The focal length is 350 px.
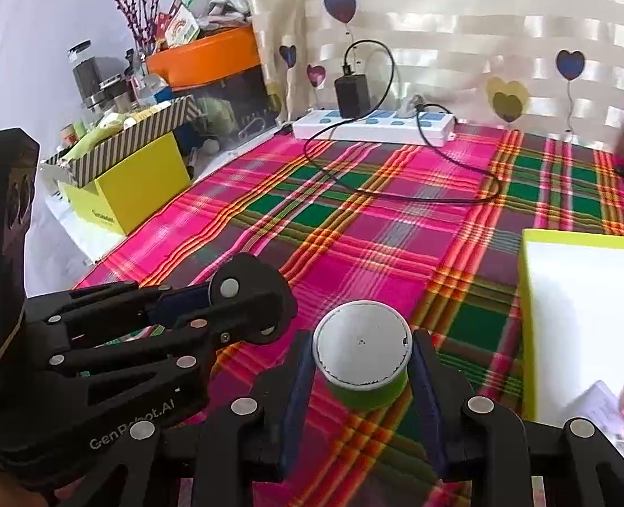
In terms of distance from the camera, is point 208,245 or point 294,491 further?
point 208,245

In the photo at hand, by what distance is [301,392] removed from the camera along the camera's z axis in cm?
9.0

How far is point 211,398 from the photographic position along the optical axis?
0.727 feet

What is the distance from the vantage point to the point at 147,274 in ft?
1.18

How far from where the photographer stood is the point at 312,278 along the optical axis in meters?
0.29

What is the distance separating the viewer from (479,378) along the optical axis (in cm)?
18.6

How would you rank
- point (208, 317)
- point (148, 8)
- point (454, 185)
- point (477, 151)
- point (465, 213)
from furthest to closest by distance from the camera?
1. point (148, 8)
2. point (477, 151)
3. point (454, 185)
4. point (465, 213)
5. point (208, 317)

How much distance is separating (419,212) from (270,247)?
0.15 meters

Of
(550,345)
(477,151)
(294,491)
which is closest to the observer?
(294,491)

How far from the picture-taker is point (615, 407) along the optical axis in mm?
133

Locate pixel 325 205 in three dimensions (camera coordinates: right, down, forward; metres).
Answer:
(0.015, -0.053, 0.376)

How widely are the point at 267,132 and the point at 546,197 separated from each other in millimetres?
498

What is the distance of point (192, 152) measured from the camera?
2.025ft

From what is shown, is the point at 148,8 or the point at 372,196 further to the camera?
the point at 148,8

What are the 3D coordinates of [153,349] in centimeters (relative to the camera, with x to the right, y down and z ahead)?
(-5.9, 3.4, 11.3)

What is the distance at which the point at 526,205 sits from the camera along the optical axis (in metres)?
0.30

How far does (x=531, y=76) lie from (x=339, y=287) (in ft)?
1.30

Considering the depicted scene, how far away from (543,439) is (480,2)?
505 millimetres

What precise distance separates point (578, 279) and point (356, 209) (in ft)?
0.75

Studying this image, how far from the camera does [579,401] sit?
5.80 inches

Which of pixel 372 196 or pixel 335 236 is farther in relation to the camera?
pixel 372 196

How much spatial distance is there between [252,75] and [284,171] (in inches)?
8.90

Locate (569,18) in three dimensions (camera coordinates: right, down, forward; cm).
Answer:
(31.1, -30.2, 26.5)
